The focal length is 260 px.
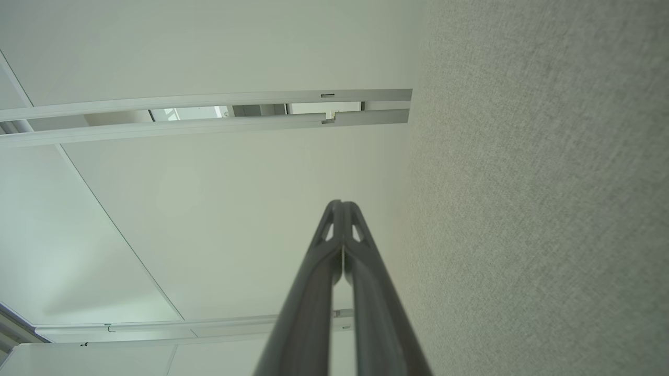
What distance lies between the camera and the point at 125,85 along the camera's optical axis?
23.84 inches

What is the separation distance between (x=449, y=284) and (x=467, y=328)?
0.151ft

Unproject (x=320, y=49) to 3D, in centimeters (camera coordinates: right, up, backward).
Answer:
(-2.8, 31.9, -58.7)

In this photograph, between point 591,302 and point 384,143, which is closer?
point 591,302

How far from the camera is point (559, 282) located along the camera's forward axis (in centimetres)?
14.5

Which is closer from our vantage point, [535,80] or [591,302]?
[591,302]

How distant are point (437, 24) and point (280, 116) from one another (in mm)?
460

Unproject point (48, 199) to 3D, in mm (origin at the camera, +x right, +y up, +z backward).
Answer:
(-908, -36, -779)

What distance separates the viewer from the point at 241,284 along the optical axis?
1.06 metres

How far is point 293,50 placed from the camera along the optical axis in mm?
584

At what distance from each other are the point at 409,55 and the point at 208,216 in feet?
2.51

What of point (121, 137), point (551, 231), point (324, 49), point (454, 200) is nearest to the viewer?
point (551, 231)

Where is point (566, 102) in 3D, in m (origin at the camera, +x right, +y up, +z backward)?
(0.128, 0.047, -0.135)

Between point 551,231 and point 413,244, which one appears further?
point 413,244

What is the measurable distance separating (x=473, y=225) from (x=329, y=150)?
0.55 m

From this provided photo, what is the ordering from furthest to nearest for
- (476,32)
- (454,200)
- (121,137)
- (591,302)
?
(121,137) → (454,200) → (476,32) → (591,302)

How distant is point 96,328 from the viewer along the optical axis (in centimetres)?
120.5

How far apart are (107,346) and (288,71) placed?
1663 mm

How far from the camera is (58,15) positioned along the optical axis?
0.51 meters

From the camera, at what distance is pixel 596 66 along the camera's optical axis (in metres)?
0.12

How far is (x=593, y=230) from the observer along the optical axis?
124 millimetres

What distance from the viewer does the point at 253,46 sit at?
0.57m

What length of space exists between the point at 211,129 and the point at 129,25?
0.27 meters
